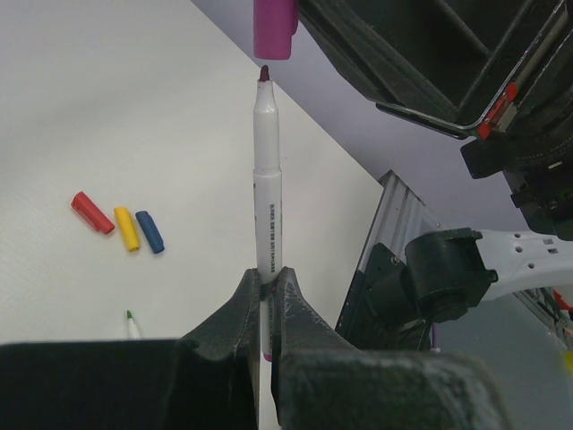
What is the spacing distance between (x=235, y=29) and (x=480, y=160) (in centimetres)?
53.1

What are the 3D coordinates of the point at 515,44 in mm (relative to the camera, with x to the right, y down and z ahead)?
(75, -58, 115)

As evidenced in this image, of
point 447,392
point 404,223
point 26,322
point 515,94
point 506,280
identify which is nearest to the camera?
point 447,392

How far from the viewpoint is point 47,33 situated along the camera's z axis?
369 millimetres

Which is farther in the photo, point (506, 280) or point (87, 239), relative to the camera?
point (506, 280)

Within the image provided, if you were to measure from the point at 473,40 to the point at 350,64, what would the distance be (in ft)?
0.130

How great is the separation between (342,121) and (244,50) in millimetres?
216

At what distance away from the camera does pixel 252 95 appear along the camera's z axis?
53.4cm

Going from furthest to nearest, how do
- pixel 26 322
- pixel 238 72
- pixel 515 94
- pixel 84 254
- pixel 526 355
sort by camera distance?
pixel 526 355 → pixel 238 72 → pixel 84 254 → pixel 26 322 → pixel 515 94

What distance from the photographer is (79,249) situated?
28.4 cm

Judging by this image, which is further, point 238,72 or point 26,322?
point 238,72

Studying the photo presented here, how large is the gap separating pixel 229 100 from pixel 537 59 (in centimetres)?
43.1

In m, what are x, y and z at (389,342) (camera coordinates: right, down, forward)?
(0.124, 0.156, 0.434)

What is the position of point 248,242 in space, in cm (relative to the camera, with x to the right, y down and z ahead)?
(-4.8, 2.7, 39.2)

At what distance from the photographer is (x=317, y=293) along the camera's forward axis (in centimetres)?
41.4

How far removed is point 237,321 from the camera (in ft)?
0.291

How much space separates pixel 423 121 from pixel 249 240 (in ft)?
0.936

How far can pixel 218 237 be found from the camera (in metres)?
0.371

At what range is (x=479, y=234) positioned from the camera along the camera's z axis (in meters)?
0.364

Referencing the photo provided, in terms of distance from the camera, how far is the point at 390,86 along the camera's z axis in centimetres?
11.8

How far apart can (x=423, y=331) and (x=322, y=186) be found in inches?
9.84

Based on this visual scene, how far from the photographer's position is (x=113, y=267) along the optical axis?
0.293 meters

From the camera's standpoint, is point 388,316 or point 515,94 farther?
point 388,316
